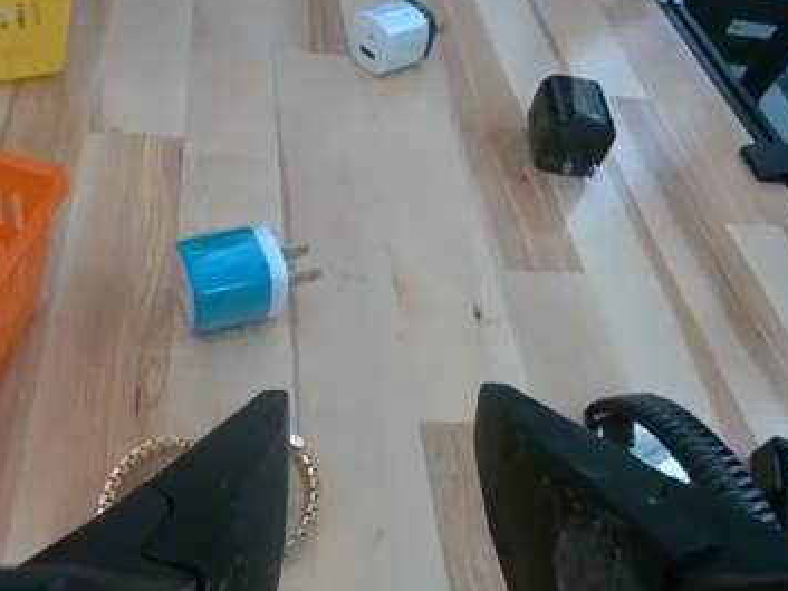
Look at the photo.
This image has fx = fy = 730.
Please, the length of the white plug @ column 396, row 27? Roughly is fine.
Somewhere around 0.05 metres.
I'd like to know the width of the black adapter @ column 570, row 117. Roughly is fine.
I'd say 0.04 metres.
How wide is the white plug @ column 396, row 27 where the fingers would close on it? Roughly is fine.
The white plug @ column 396, row 27: about 0.03 metres.
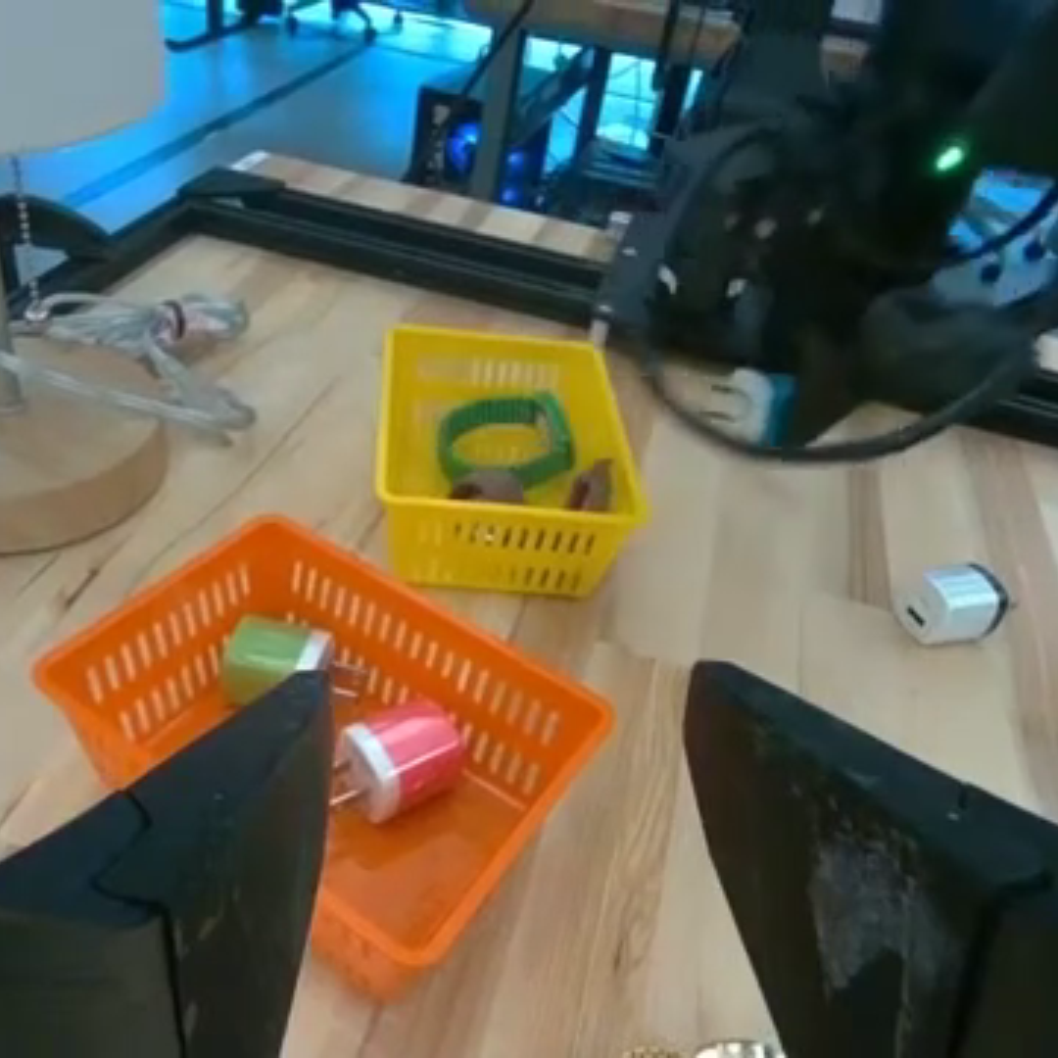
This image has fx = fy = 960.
I'd like to know the width of the pink charger. Roughly is fine.
I'd say 0.04 metres.
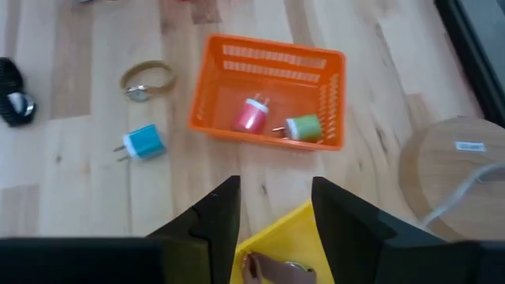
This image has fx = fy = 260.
I'd like to know the width of the orange bin. Roughly is fine.
I'd say 0.15 metres.
